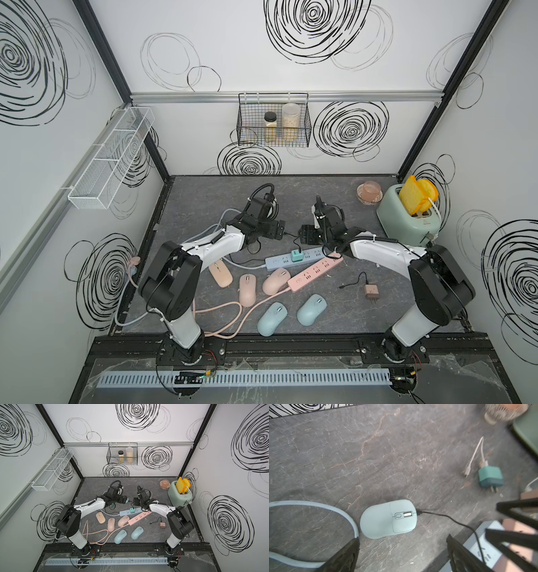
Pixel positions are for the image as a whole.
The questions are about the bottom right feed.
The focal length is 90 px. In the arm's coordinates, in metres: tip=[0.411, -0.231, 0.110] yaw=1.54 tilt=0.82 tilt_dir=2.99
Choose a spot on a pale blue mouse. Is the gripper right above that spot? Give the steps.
Pale blue mouse: pixel (385, 519)
Where the gripper would land: (397, 534)
Offset right in the picture ≈ -0.021 m
Offset up in the picture ≈ 0.024 m
Picture right, in the arm's axes = (cos(yaw), sin(yaw)) = (cos(1.54), sin(1.54)) = (0.031, 1.000)
Picture up, in the arm's axes = (-sin(yaw), cos(yaw)) = (-1.000, 0.031)
Move = offset right × picture right + offset up × picture up = -0.021 × (0.031, 1.000) + 0.024 × (-1.000, 0.031) = (-0.025, -0.020) m
New position = tip + move = (0.411, -0.231) + (-0.025, -0.020) = (0.386, -0.251) m
Length of the move = √((-0.025)² + (-0.020)²) = 0.032 m
Lined up (within 0.02 m)? 0.032 ≥ 0.02, so no
